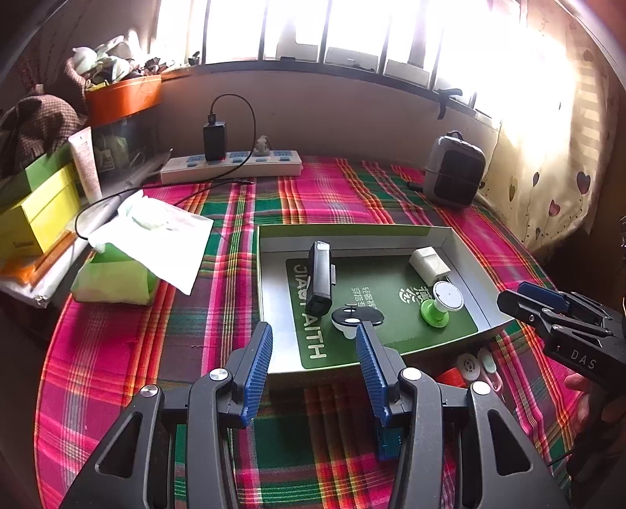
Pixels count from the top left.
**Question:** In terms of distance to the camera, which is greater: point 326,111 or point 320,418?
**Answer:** Looks like point 326,111.

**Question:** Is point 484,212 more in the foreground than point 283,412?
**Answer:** no

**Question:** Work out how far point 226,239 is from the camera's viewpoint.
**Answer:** That's 26.4 centimeters.

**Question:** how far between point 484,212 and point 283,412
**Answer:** It's about 56.9 centimeters.

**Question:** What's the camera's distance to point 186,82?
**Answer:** Looks like 38.8 centimeters.

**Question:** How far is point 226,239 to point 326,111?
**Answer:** They're about 41.2 centimeters apart.

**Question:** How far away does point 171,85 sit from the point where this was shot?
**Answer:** I'd say 38.3 centimeters.

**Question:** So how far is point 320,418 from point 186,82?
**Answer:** That's roughly 66.9 centimeters.

